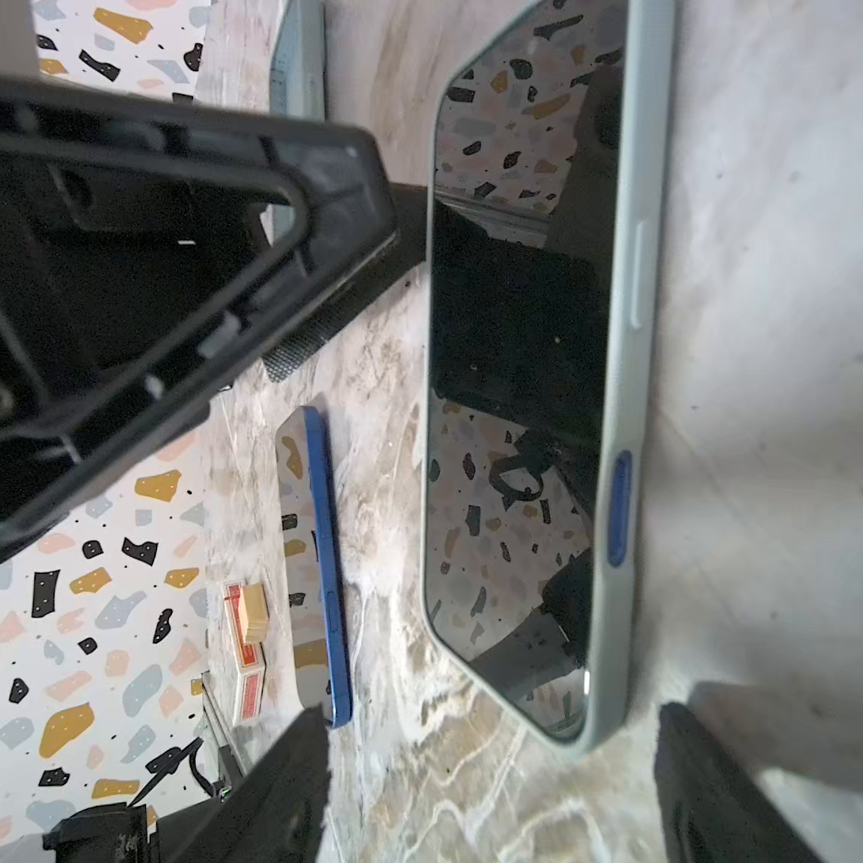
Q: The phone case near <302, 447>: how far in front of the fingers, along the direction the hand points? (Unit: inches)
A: 6.5 inches
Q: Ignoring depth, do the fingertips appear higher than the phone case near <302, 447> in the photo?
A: no
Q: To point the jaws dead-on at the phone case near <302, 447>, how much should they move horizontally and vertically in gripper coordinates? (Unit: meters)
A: left by 0.099 meters / down by 0.027 meters
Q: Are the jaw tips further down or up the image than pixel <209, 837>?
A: up
